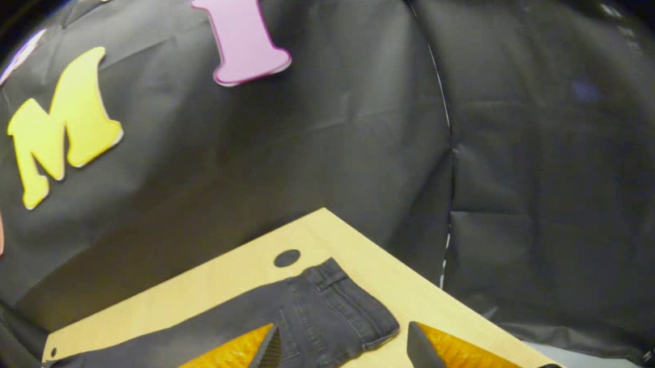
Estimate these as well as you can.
<question>What is the direct line distance between the jeans at (322, 323) and the spot at (327, 163)?</question>
<answer>37.1 cm</answer>
<question>What's the camera's distance to the spot at (327, 163)?</question>
<answer>55.1 cm</answer>
<question>Depth estimate for the jeans at (322, 323), please.</question>
<answer>26.0 cm</answer>
<question>Please identify which of the waist at (355, 306) and the spot at (422, 165) is nearest the camera.</question>
<answer>the waist at (355, 306)</answer>
<question>What's the depth to the spot at (331, 45)?</question>
<answer>48.5 cm</answer>
<question>does the spot at (393, 337) sit closer to the lens than the spot at (325, 190) does</question>
<answer>yes</answer>
<question>how far away is the spot at (290, 281) from the camera in this shot</question>
<answer>34.7 cm</answer>
<question>Compute the depth of the spot at (558, 261) in camera coordinates.</question>
<answer>42.2 cm</answer>
